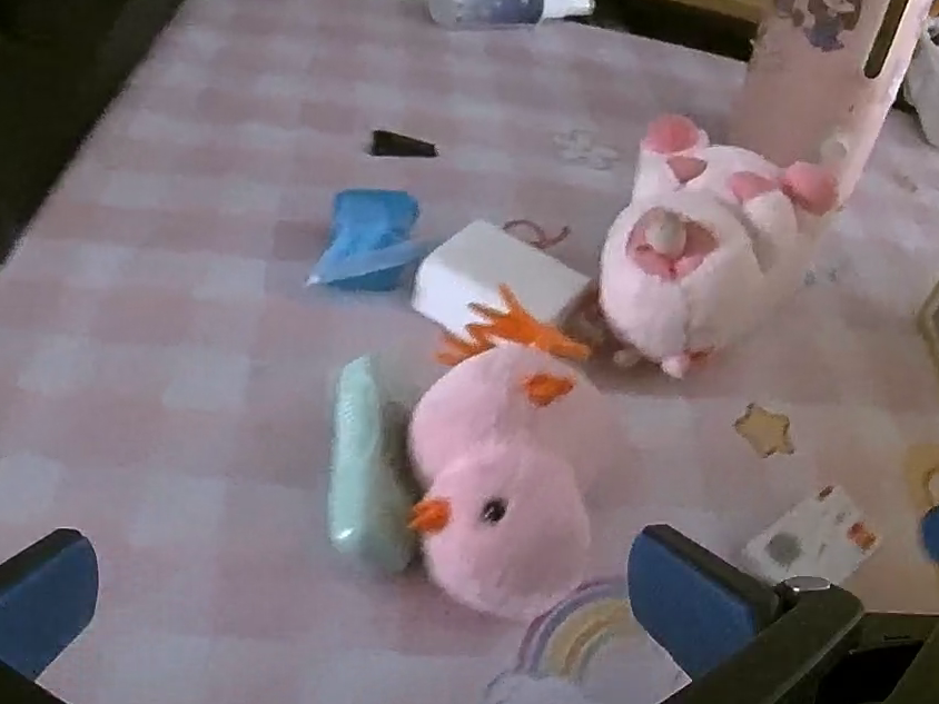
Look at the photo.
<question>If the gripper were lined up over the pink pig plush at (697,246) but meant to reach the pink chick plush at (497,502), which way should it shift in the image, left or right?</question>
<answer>left</answer>
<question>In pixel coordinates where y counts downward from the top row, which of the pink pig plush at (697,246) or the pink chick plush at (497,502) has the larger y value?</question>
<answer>the pink chick plush</answer>
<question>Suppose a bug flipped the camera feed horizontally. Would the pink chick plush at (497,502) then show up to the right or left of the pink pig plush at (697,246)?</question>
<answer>right</answer>
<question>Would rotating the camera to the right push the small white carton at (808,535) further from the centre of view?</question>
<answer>no</answer>
